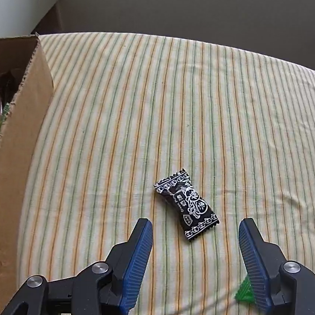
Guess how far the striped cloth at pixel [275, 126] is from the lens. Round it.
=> Looks like 20 centimetres.
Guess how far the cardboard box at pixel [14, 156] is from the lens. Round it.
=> Looks like 13 centimetres.
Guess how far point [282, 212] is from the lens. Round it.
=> Looks like 17 centimetres.
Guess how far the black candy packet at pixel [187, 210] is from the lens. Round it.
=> Looks like 15 centimetres.
